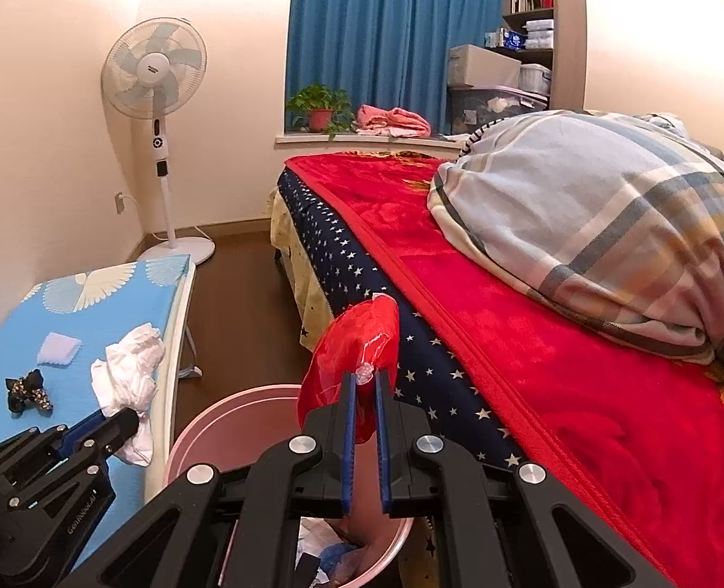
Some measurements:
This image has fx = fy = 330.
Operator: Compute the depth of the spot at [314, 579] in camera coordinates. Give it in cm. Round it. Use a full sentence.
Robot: The spot at [314, 579] is at a depth of 31 cm.
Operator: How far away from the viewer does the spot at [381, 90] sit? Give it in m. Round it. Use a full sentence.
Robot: In camera coordinates, the spot at [381, 90] has a depth of 2.05 m.
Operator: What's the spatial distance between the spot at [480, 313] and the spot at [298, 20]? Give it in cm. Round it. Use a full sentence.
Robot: The distance of the spot at [480, 313] from the spot at [298, 20] is about 235 cm.
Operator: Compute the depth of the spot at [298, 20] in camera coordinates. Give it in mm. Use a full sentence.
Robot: Measured from the camera, the spot at [298, 20] is 1630 mm away.
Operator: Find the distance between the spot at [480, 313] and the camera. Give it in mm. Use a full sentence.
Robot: In camera coordinates, the spot at [480, 313] has a depth of 281 mm.
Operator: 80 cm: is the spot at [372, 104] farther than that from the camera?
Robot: yes
